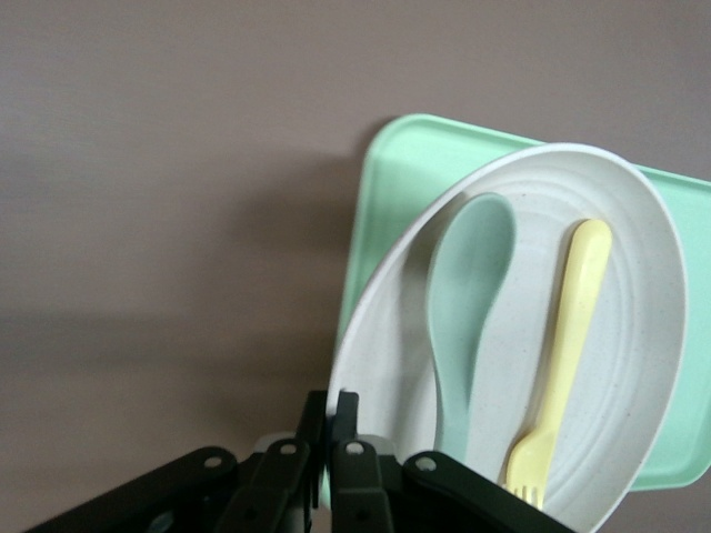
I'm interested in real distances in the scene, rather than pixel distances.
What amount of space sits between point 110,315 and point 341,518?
0.20 meters

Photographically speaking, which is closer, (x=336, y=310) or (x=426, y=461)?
(x=426, y=461)

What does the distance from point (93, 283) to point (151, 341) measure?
43mm

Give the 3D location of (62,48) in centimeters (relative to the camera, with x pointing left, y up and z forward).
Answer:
(14.2, 10.7, 20.5)

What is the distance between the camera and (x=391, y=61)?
9.93 inches

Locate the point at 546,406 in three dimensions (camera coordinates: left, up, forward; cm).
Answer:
(-8.1, -5.9, 18.5)

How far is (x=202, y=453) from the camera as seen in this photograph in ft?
0.37

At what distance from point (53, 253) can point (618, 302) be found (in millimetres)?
276

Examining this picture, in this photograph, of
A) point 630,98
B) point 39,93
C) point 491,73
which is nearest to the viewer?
point 39,93

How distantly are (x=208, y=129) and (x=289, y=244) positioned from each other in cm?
7.7

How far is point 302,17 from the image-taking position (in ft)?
0.77

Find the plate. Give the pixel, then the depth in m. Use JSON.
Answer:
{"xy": [644, 333], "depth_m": 0.195}

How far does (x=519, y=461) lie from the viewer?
0.18 m

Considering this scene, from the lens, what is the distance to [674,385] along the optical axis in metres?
0.20

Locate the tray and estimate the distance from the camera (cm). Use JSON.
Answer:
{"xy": [411, 167], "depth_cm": 26.0}

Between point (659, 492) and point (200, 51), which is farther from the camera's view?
point (659, 492)

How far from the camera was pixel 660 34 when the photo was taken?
302mm

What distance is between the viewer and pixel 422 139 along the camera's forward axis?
0.849 ft

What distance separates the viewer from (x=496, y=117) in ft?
0.91
